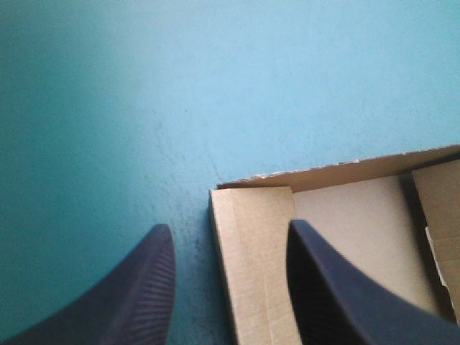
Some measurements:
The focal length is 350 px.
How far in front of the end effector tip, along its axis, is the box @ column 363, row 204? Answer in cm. 24.6 centimetres
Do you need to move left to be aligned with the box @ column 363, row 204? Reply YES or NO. NO
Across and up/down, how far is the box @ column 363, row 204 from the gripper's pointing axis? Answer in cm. 15.0 centimetres to the right and 11.9 centimetres down
